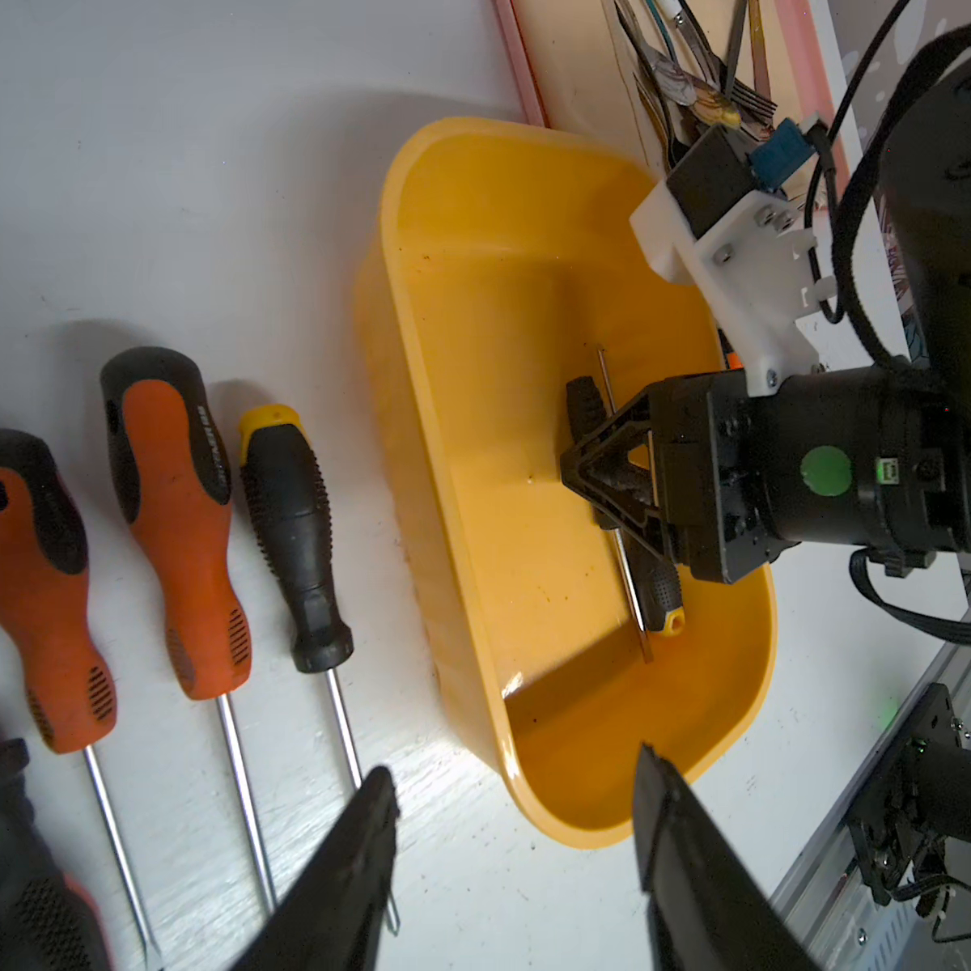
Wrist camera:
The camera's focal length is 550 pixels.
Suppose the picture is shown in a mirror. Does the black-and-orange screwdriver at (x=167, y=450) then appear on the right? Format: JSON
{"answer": "yes"}

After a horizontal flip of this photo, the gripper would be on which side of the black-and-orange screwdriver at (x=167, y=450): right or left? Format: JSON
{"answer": "left"}

